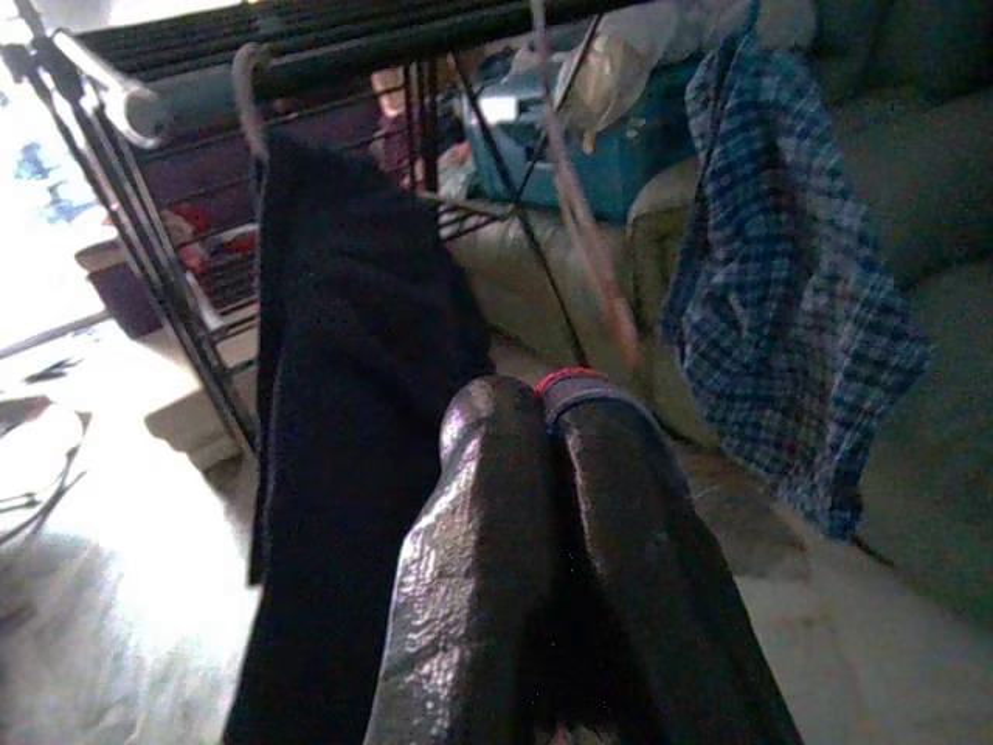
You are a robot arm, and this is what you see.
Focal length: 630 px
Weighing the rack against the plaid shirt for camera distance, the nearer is the rack.
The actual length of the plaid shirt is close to 375 mm.
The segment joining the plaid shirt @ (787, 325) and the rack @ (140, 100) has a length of 465 mm.
